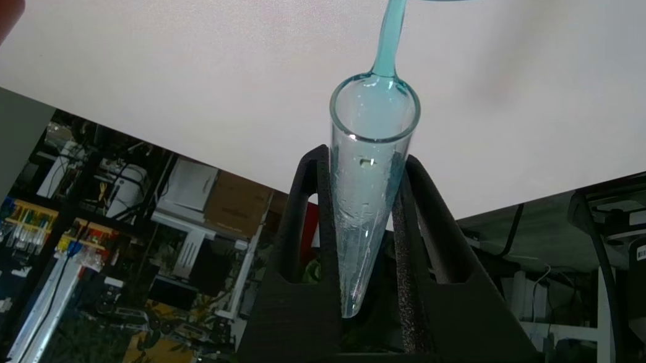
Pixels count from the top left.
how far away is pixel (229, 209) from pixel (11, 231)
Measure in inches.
around 41.2 in
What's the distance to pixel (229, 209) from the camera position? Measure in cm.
around 238.8 cm
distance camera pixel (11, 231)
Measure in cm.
around 188.2 cm
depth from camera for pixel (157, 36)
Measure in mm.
around 262 mm
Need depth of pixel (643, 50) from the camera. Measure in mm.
around 167 mm
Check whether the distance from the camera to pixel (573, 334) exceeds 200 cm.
yes
